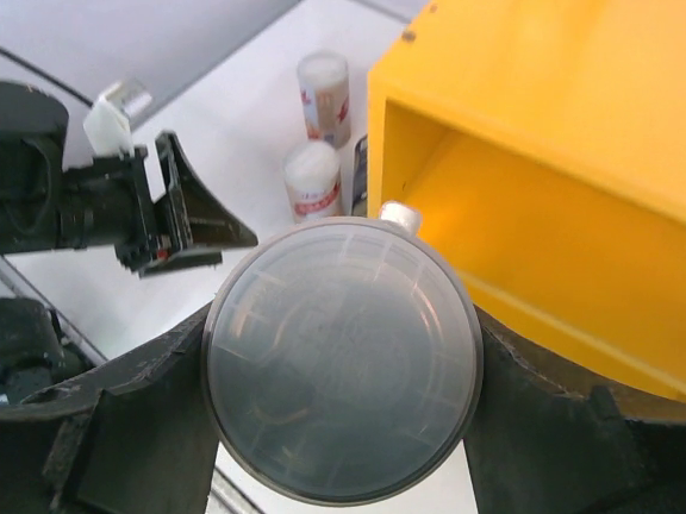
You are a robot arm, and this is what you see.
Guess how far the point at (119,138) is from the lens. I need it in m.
0.378
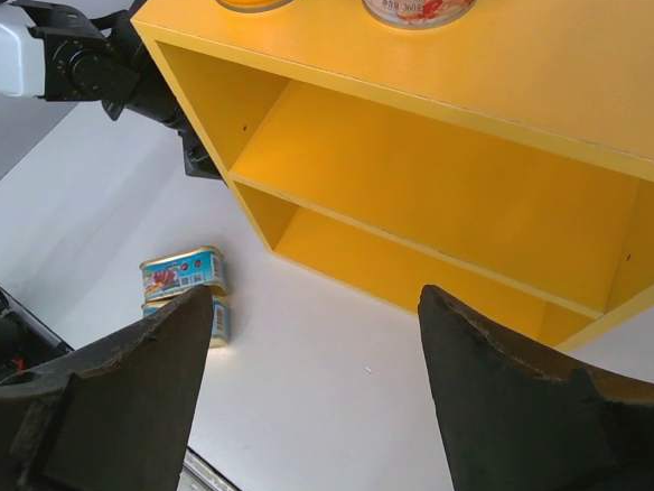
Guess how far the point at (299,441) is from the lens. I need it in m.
0.473
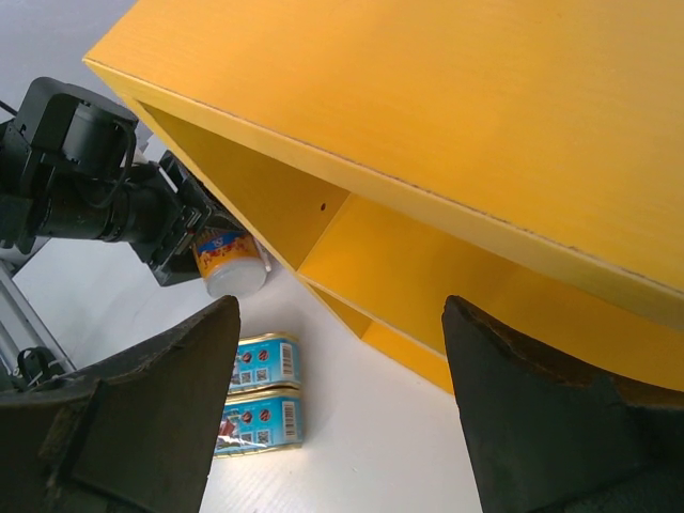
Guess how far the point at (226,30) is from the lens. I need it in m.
0.112
